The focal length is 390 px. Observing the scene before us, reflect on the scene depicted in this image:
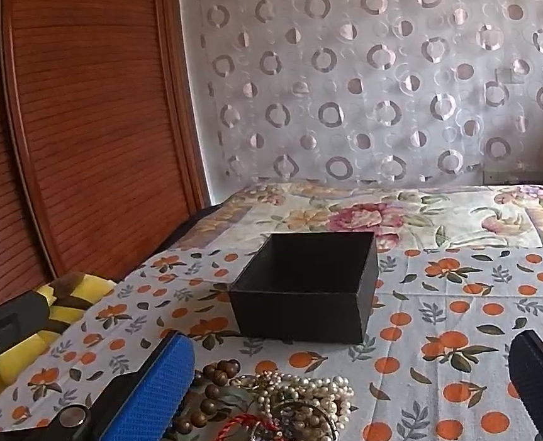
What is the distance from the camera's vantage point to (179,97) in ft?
4.809

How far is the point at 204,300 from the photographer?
47.4 centimetres

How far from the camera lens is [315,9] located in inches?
77.72

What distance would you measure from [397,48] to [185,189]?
1.348 m

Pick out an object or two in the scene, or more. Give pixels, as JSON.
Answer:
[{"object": "box", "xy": [307, 288]}]

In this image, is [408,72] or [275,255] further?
[408,72]

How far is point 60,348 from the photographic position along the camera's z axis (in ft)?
1.378

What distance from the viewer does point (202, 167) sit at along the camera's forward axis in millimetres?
2590

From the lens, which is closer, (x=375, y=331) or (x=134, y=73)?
(x=375, y=331)

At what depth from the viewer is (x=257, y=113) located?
7.673 ft

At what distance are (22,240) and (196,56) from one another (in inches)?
72.24

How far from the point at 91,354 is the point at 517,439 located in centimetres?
43.2

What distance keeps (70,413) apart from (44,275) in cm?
103.2

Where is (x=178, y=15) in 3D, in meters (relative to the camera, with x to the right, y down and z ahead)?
(-0.653, -1.292, 2.196)

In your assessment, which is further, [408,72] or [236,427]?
[408,72]

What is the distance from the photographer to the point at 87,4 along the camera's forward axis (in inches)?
38.38

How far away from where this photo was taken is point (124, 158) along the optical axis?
3.969ft

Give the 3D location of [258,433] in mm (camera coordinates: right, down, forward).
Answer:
(-15, 152, 251)
